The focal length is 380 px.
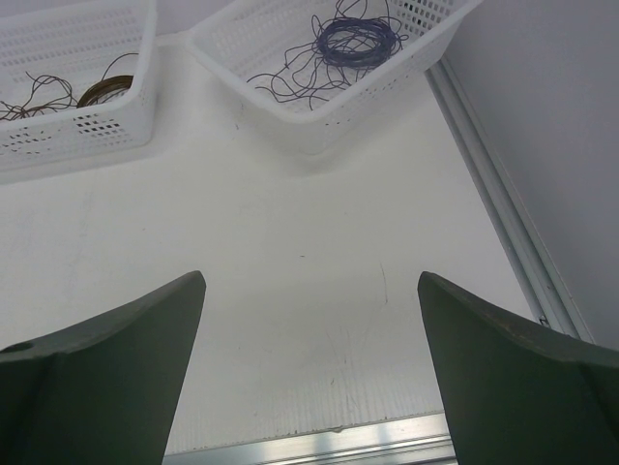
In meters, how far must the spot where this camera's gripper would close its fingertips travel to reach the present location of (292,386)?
0.253

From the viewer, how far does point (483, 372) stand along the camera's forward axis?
92 millimetres

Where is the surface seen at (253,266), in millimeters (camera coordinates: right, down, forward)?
(-66, 34, 437)

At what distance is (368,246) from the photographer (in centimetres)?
43.4

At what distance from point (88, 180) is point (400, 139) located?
1.461ft

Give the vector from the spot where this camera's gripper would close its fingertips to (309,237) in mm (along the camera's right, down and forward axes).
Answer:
(1, -17, 298)

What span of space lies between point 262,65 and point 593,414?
2.101 ft

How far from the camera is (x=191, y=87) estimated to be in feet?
2.025

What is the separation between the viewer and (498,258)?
407mm

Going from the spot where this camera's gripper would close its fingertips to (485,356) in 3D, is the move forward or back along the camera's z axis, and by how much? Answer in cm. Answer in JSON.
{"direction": "back", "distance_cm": 5.8}

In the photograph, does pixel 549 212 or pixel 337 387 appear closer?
pixel 337 387

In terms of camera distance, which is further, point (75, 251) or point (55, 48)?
point (55, 48)

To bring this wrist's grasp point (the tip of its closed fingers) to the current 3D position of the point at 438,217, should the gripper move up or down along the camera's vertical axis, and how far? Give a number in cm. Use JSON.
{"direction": "up", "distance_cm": 4.1}

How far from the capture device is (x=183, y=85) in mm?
623

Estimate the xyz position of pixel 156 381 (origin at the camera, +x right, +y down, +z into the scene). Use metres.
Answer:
(-0.044, 0.041, 0.106)

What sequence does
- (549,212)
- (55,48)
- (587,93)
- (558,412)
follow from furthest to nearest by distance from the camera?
1. (55,48)
2. (549,212)
3. (587,93)
4. (558,412)

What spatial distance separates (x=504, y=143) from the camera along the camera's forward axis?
48.1cm

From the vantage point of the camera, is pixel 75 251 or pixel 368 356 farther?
pixel 75 251

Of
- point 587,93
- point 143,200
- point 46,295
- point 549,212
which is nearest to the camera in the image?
point 587,93

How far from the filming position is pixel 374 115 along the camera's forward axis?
1.750ft

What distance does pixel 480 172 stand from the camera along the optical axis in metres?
0.469

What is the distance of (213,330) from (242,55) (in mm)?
417

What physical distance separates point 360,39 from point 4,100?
2.020 ft

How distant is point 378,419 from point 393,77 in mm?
391

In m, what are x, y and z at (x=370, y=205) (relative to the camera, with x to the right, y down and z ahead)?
(0.074, -0.039, 0.461)

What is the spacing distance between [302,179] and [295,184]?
0.011 m

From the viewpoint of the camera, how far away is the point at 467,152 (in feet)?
1.616
